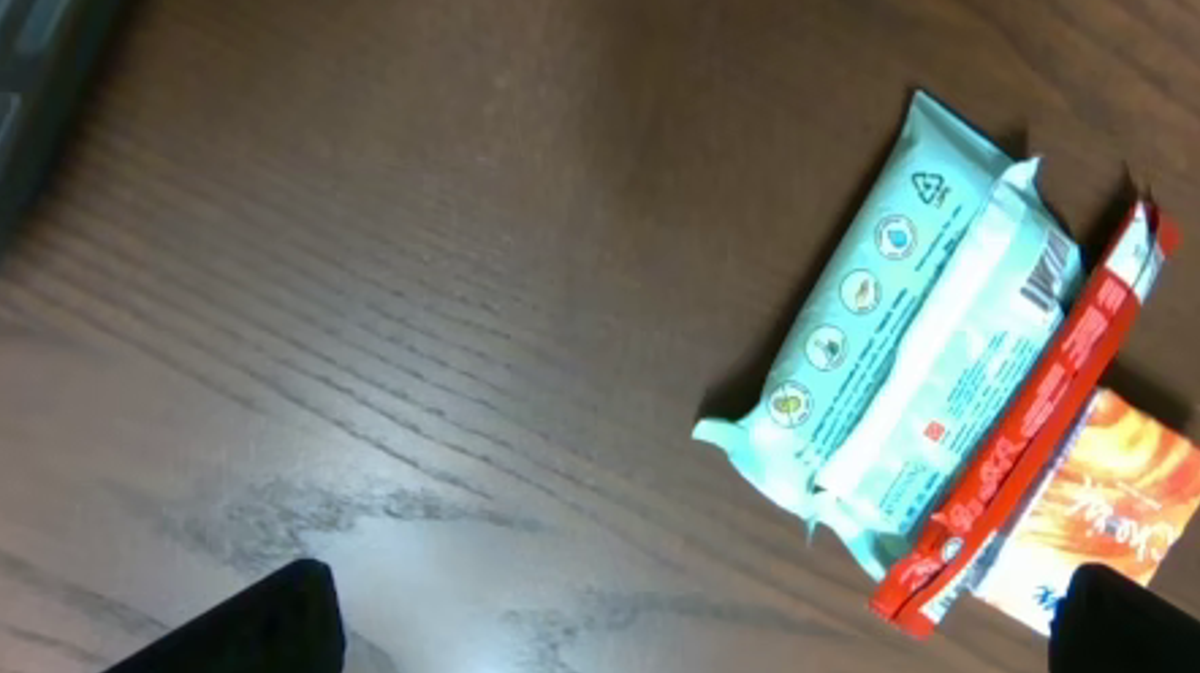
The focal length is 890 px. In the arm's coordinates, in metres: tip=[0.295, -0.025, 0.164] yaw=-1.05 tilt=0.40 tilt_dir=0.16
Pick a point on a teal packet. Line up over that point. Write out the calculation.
Teal packet: at (929, 321)
Where the gripper would land: (602, 363)
Error right in the image ~ 0.093 m
Error up in the image ~ 0.015 m
Image right, in the arm's axes = (cos(yaw), sin(yaw)) = (cos(-1.05), sin(-1.05)) = (0.498, -0.867)
Image up, in the arm's axes = (-sin(yaw), cos(yaw)) = (0.867, 0.498)
Move = error right * image right + error up * image up = 0.093 * (0.498, -0.867) + 0.015 * (0.867, 0.498) = (0.059, -0.073) m
New position = tip + move = (0.295, -0.025) + (0.059, -0.073) = (0.354, -0.098) m
Length of the move = sqrt(0.059**2 + (-0.073)**2) = 0.094 m
Lined up already (within 0.02 m)? 0.094 >= 0.02, so no
